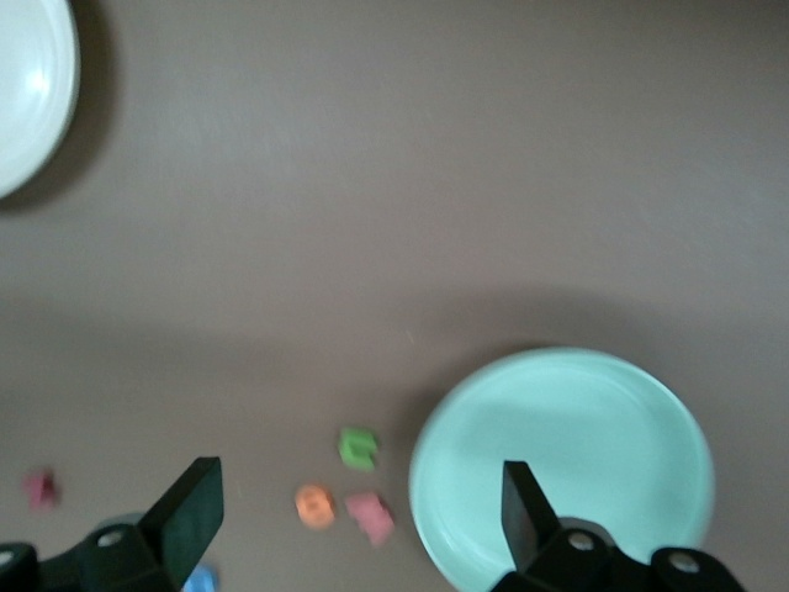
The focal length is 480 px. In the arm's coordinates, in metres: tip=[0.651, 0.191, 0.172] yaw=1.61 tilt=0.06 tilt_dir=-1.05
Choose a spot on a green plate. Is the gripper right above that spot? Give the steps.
Green plate: pixel (560, 458)
Going straight down, the gripper lands at: (391, 348)
Gap right in the image ~ 0.118 m
Gap up in the image ~ -0.077 m
Image right, in the arm's axes = (cos(yaw), sin(yaw)) = (cos(1.61), sin(1.61)) = (-0.039, 0.999)
Image up, in the arm's axes = (-sin(yaw), cos(yaw)) = (-0.999, -0.039)
Move = gap right * image right + gap up * image up = 0.118 * (-0.039, 0.999) + (-0.077) * (-0.999, -0.039) = (0.072, 0.121) m
Target = tip + move = (0.651, 0.191) + (0.072, 0.121) = (0.723, 0.312) m
Distance to move = sqrt(0.072**2 + 0.121**2) = 0.141 m
Lined up (within 0.02 m)? 0.141 >= 0.02, so no
